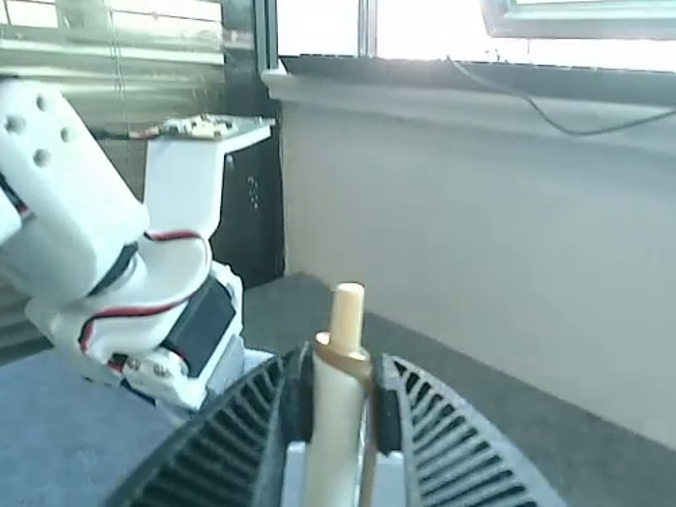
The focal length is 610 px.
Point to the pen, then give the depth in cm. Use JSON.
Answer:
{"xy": [340, 331], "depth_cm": 12.8}

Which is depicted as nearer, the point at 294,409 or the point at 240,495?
the point at 240,495

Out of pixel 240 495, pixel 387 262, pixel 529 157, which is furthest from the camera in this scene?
pixel 387 262

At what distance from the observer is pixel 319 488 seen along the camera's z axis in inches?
5.04

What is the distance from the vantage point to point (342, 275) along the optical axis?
80.4 cm

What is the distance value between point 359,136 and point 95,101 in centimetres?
31.2

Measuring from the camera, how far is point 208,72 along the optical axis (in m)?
0.807

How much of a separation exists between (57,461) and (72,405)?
0.082 meters

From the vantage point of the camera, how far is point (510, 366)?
622 mm

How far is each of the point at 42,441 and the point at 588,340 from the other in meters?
0.480

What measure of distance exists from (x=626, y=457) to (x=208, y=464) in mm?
507

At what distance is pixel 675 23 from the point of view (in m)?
0.765

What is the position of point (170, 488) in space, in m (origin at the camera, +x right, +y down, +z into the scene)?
(-0.024, 0.033, 0.089)

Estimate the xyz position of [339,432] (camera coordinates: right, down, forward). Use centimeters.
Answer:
(0.0, 3.7, 12.6)

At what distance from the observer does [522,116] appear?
53.1cm

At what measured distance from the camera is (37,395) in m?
0.584

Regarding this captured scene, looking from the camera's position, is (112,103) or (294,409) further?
(112,103)

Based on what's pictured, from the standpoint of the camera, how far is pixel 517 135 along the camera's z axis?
56.4cm
